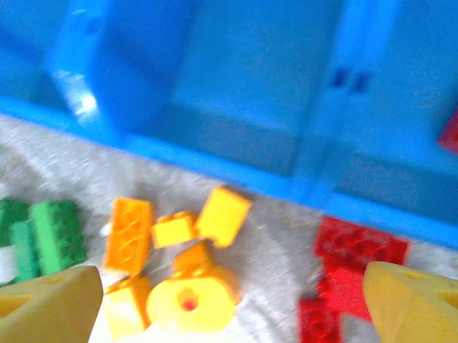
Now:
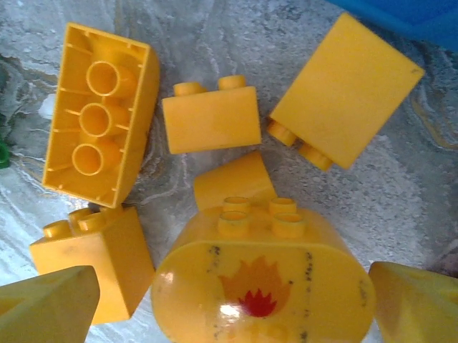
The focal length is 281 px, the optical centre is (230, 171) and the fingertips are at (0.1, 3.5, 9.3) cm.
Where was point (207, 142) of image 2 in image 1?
[171, 241]
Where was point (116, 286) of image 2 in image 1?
[137, 312]
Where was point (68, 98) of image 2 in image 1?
[115, 228]
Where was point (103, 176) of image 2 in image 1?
[130, 261]
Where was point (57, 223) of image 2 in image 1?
[111, 285]
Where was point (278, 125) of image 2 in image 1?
[201, 230]
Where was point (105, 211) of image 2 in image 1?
[132, 277]
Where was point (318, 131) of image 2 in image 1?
[215, 230]
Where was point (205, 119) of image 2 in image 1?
[170, 231]
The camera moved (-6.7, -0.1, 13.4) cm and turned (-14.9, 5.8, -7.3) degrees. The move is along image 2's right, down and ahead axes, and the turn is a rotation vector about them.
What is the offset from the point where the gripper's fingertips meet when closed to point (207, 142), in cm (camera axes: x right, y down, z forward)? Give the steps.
Same point in image 1: (171, 241)
Lens distortion: small
With the camera's turn undone = (171, 241) rotated by (14.9, -5.8, 7.3) degrees = (139, 158)
Shift in x = 139 - 207 = -68 px
Pixels from centre = 139 - 230 = -91 px
Depth = (focal length · move right - pixels from centre · move ahead) / shift = (281 · (-6.7) - (-91) · 13.4) / (-68) = (-1882.7 - (-1219.4)) / (-68) = -663.3 / (-68) = 9.8 cm
Right of the camera = (x - centre x) · depth / focal length = (207 - 230) · 9.8 / 281 = -0.8 cm
Down from the camera = (y - centre y) · depth / focal length = (142 - 171) · 9.8 / 281 = -1.0 cm
Offset = (right, down, depth) - fingertips = (-0.8, -1.0, 9.8) - (0.1, 3.5, 9.3) = (-0.9, -4.5, 0.5) cm
Between the fingers? no
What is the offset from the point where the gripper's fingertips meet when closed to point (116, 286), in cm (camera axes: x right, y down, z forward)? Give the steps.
Same point in image 1: (137, 312)
Lens distortion: small
With the camera's turn undone = (137, 312) rotated by (14.9, -5.8, 7.3) degrees = (102, 220)
Shift in y = 220 - 286 = -66 px
Pixels from centre = 220 - 171 = 49 px
Depth = (focal length · move down - pixels from centre · move ahead) / shift = (281 · (-0.1) - 49 · 13.4) / (-66) = (-28.1 - 656.6) / (-66) = -684.7 / (-66) = 10.4 cm
Right of the camera = (x - centre x) · depth / focal length = (116 - 230) · 10.4 / 281 = -4.2 cm
Down from the camera = (y - centre y) · depth / focal length = (286 - 171) · 10.4 / 281 = 4.3 cm
Offset = (right, down, depth) - fingertips = (-4.2, 4.3, 10.4) - (0.1, 3.5, 9.3) = (-4.3, 0.8, 1.1) cm
Between the fingers? maybe
